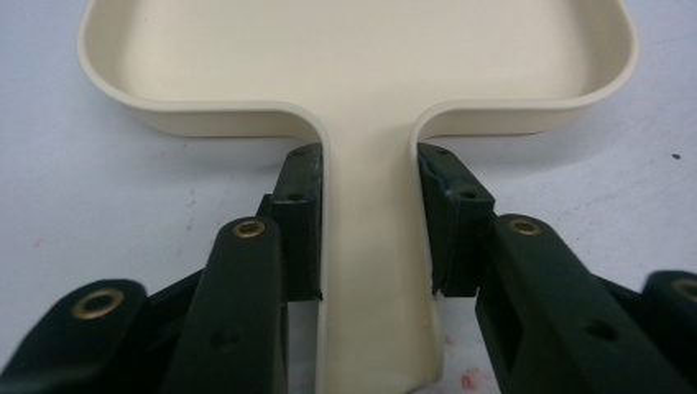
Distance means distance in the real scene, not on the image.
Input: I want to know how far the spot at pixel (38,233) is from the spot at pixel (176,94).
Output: 6.1 cm
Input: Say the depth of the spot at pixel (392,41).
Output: 13.3 cm
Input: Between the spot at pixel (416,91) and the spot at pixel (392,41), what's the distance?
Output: 2.4 cm
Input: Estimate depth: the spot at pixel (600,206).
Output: 11.3 cm
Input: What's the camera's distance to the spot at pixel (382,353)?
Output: 9.3 cm
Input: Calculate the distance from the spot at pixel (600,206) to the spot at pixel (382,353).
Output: 8.3 cm
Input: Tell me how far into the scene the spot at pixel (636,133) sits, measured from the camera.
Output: 12.3 cm
